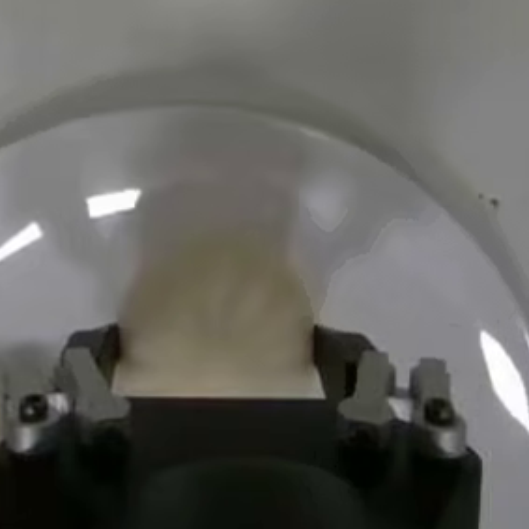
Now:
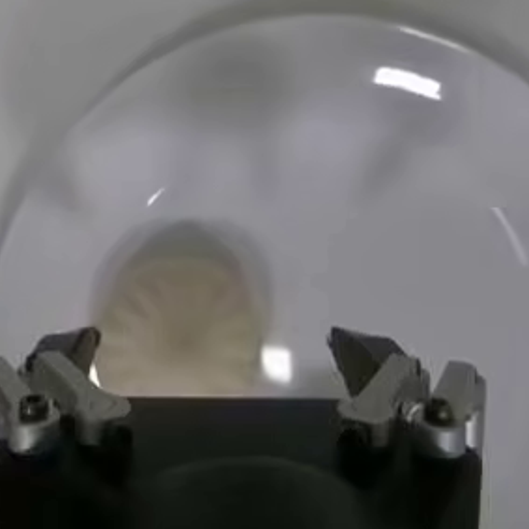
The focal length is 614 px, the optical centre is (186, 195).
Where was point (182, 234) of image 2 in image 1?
[21, 360]
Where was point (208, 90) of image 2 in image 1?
[50, 192]
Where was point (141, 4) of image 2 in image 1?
out of view
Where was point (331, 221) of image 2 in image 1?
hidden
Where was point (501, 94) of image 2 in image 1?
[394, 198]
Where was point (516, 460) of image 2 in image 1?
out of view
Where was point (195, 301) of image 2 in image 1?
hidden
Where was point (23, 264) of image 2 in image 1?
out of view
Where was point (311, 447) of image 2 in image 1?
on the gripper
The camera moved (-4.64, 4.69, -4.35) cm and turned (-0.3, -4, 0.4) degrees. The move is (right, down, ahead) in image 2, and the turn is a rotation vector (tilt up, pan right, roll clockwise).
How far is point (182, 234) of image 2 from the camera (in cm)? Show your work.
In image 1: (21, 360)
Lens distortion: small
Corrected for the turn = (21, 360) rotated by (0.3, 4, -0.4) degrees = (67, 355)
Parallax in y = 355 - 234 = 121 px
Pixels from centre = 355 - 195 = 160 px
Depth = (focal length × move down - pixels from centre × move ahead) / parallax = (614 × 4.69 - 160 × (-4.35)) / 121 = (2879.66 - (-696)) / 121 = 3575.66 / 121 = 29.6 cm
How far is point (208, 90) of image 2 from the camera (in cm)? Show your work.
In image 1: (50, 192)
Lens distortion: small
Corrected for the turn = (50, 192) rotated by (0.3, 4, -0.4) degrees = (94, 190)
Parallax in x = 94 - 208 = -114 px
Pixels from centre = 94 - 186 = -92 px
Depth = (focal length × move right - pixels from centre × move ahead) / parallax = (614 × (-4.64) - (-92) × (-4.35)) / (-114) = (-2848.96 - 400.2) / (-114) = -3249.16 / (-114) = 28.5 cm
